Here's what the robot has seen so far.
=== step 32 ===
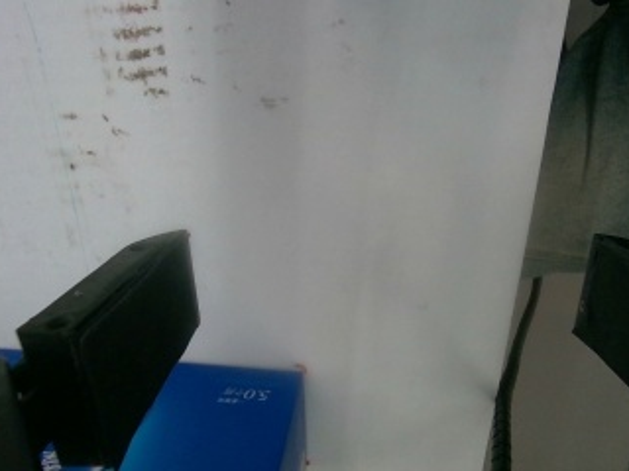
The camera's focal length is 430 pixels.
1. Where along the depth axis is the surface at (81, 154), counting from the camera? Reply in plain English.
The surface at (81, 154) lies at roughly 11.1 in from the camera.
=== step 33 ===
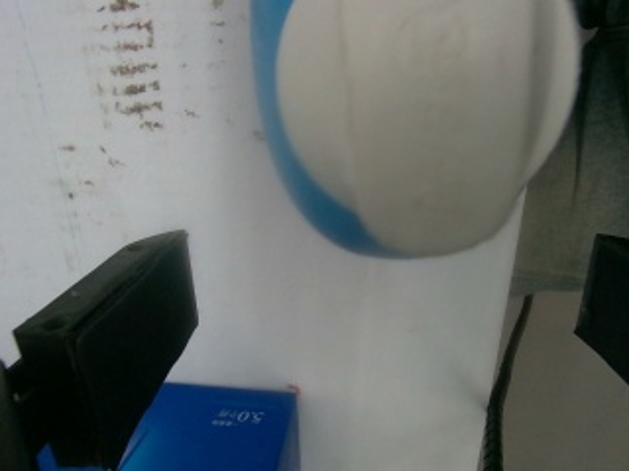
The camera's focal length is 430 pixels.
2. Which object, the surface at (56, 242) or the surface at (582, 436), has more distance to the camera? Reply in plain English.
Of the surface at (56, 242) and the surface at (582, 436), the more remote from the camera is the surface at (582, 436).
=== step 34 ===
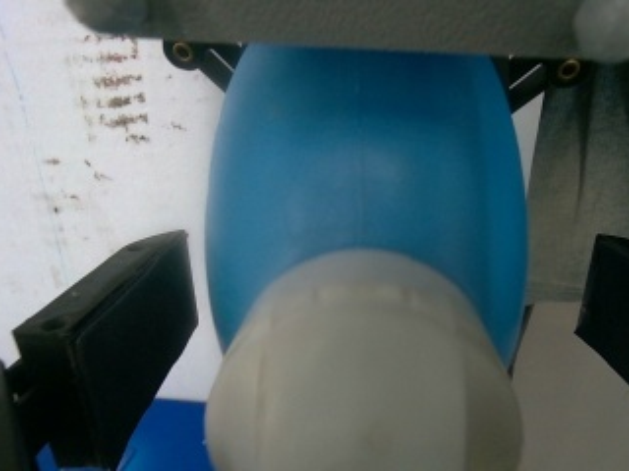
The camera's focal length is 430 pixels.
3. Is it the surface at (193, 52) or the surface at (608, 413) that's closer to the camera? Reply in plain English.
Measured from the camera, the closer of the surface at (193, 52) and the surface at (608, 413) is the surface at (193, 52).
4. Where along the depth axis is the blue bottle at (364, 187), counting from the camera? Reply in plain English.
Measured from the camera, the blue bottle at (364, 187) is 2.9 in away.
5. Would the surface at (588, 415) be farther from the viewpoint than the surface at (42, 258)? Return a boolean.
True
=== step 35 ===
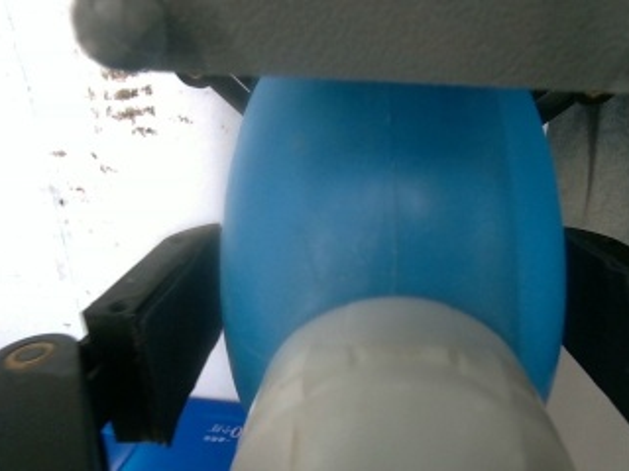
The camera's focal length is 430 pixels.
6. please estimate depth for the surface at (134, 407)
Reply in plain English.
The surface at (134, 407) has a depth from the camera of 3.0 in.
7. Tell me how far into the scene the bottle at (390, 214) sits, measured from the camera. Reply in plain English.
The bottle at (390, 214) sits 2.6 in from the camera.
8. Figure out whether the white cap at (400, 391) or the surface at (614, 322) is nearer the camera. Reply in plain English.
Comparing how far the surface at (614, 322) and the white cap at (400, 391) are from the camera, the nearer is the white cap at (400, 391).
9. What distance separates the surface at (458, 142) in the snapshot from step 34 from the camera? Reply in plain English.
In camera coordinates, the surface at (458, 142) in the snapshot from step 34 has a depth of 2.9 in.
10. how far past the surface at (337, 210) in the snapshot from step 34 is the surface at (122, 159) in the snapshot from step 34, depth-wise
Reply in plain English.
The depth of the surface at (122, 159) in the snapshot from step 34 minus the depth of the surface at (337, 210) in the snapshot from step 34 comes out to 7.6 in.
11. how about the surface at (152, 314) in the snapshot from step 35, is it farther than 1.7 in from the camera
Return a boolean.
True
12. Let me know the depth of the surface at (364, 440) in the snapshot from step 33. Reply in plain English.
The scene depth at the surface at (364, 440) in the snapshot from step 33 is 13.0 in.
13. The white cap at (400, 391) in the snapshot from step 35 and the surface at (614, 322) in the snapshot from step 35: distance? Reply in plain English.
The real-world distance between the white cap at (400, 391) in the snapshot from step 35 and the surface at (614, 322) in the snapshot from step 35 is approximately 2.0 in.
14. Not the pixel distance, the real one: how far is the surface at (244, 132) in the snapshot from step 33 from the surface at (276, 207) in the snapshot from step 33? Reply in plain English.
Going straight from the surface at (244, 132) in the snapshot from step 33 to the surface at (276, 207) in the snapshot from step 33 covers 2.0 in.
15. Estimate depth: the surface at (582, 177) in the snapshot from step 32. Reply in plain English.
The scene depth at the surface at (582, 177) in the snapshot from step 32 is 13.6 in.
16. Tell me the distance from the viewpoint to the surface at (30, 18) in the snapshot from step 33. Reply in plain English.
The surface at (30, 18) in the snapshot from step 33 sits 10.2 in from the camera.
